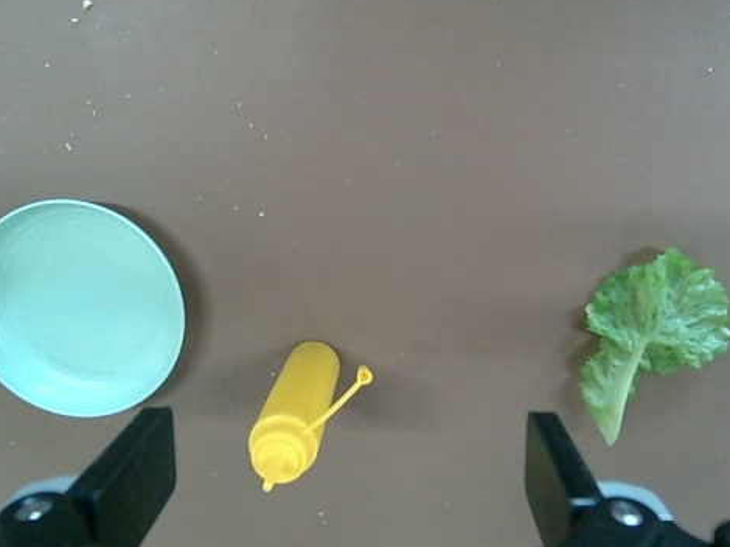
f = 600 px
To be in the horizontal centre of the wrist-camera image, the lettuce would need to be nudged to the left.
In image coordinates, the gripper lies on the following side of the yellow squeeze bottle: right.
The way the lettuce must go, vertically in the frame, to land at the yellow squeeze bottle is down.
